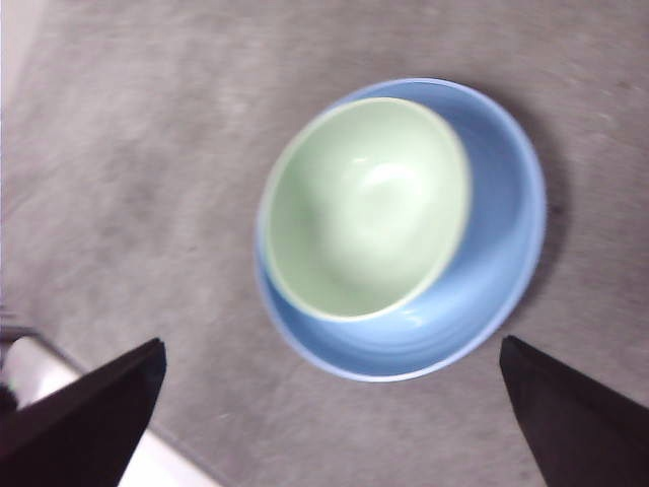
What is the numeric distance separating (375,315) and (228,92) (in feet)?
0.94

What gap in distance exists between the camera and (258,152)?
0.40 meters

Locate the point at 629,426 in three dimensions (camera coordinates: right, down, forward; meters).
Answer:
(0.050, 0.031, 0.077)

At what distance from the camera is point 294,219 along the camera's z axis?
1.059ft

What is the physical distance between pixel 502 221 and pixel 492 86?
96 mm

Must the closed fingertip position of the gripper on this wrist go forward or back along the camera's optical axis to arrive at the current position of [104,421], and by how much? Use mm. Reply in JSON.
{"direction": "back", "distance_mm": 28}

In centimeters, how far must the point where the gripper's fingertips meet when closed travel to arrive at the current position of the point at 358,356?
18.4

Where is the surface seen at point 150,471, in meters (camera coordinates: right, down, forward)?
(-0.154, 0.194, 0.389)

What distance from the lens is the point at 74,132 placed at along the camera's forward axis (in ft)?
1.86

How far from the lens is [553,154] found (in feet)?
0.92

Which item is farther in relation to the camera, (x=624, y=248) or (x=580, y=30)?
(x=580, y=30)

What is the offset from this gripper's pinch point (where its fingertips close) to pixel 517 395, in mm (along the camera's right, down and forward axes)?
(44, 8, -12)

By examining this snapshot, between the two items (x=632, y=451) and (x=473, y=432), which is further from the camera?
(x=473, y=432)

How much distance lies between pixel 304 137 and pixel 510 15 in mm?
162

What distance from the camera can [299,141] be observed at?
0.31 m

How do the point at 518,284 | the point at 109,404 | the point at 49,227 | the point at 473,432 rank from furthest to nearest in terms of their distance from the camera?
the point at 49,227 → the point at 473,432 → the point at 518,284 → the point at 109,404

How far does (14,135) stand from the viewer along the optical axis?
65.0cm

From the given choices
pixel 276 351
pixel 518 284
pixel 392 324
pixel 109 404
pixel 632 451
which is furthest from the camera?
pixel 276 351

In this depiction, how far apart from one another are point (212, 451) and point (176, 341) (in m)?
0.10

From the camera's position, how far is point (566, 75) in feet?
0.93

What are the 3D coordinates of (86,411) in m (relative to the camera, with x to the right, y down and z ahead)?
(-0.048, 0.033, 0.090)

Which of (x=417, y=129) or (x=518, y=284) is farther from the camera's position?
(x=417, y=129)

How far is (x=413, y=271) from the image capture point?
0.975ft

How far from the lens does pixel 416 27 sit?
0.35 meters

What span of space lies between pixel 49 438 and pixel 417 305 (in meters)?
0.24

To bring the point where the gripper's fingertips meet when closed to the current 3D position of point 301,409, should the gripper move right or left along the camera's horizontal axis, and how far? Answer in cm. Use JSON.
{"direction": "left", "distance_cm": 2.3}

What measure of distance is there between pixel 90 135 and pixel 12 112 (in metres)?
0.23
